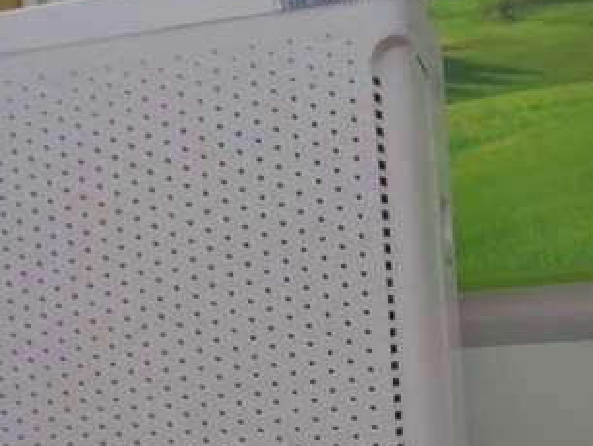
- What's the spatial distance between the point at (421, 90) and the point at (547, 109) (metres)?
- About 0.461m.
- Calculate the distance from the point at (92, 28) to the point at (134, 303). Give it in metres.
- About 0.244m.
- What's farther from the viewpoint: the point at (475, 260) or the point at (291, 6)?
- The point at (475, 260).
